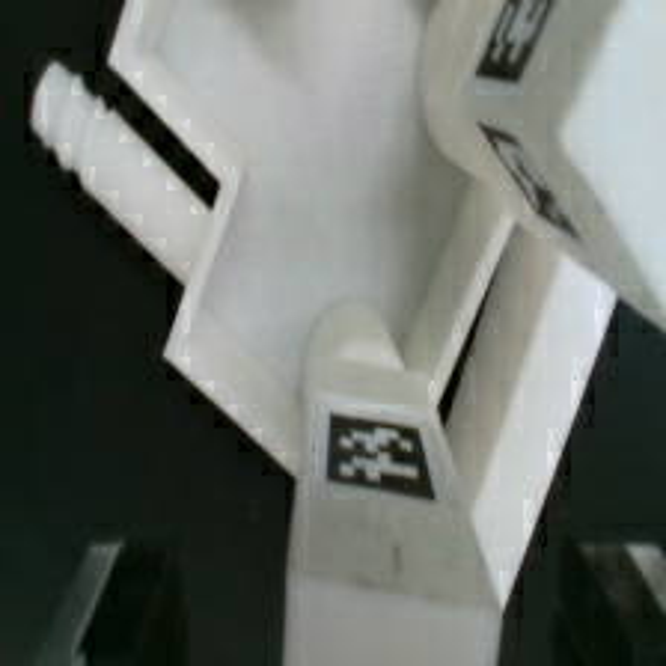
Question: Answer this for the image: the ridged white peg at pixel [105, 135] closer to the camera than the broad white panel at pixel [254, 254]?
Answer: Yep

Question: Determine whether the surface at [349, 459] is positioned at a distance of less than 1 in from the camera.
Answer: Nope

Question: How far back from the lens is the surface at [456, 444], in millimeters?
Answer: 160 mm

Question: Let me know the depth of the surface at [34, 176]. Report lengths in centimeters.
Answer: 13.9 cm

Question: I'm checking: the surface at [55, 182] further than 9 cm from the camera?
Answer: Yep

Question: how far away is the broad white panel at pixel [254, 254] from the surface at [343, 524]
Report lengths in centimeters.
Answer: 8.6 cm

